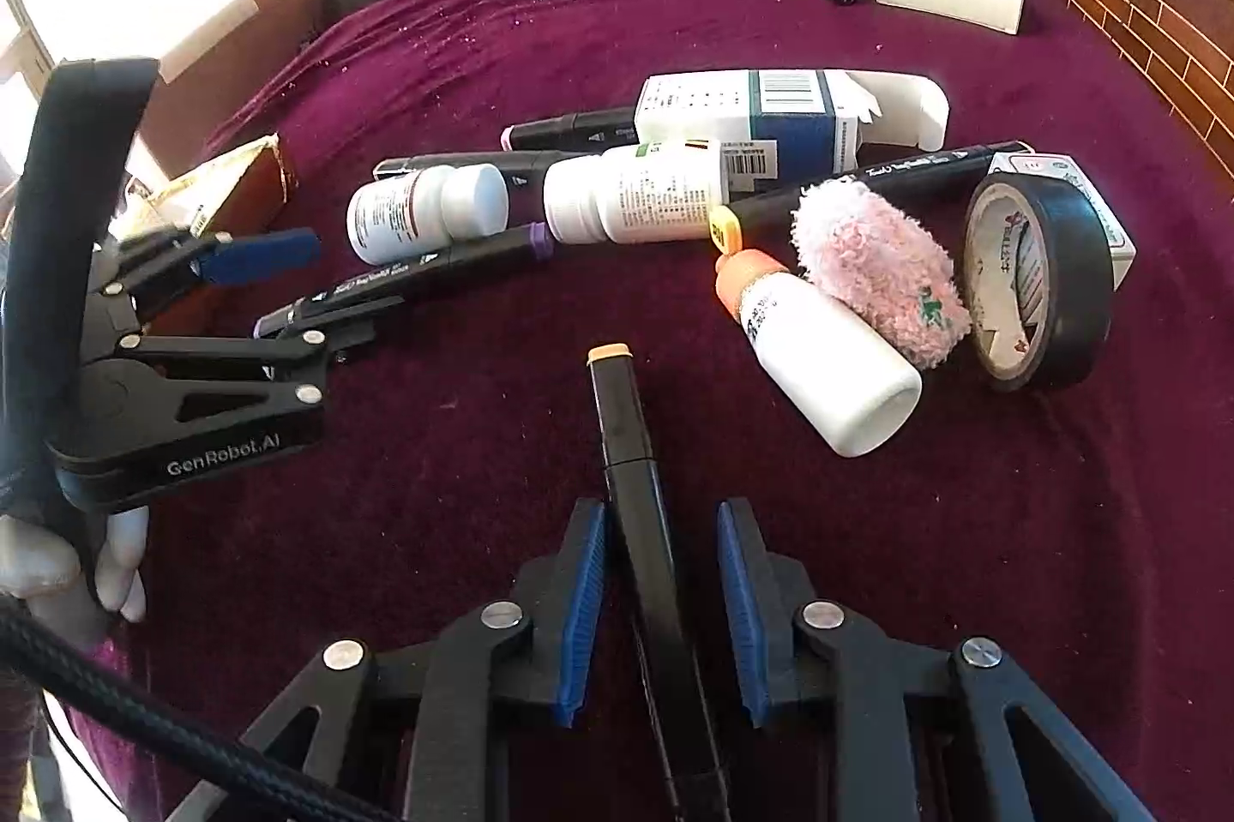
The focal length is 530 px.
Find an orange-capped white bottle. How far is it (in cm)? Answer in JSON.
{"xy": [824, 362], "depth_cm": 11.7}
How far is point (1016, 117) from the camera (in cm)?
18.5
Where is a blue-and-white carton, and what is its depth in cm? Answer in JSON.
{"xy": [755, 117], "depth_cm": 15.4}
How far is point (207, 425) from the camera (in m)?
0.09
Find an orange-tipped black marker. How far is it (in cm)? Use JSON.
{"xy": [635, 499], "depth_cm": 11.8}
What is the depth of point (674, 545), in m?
0.11
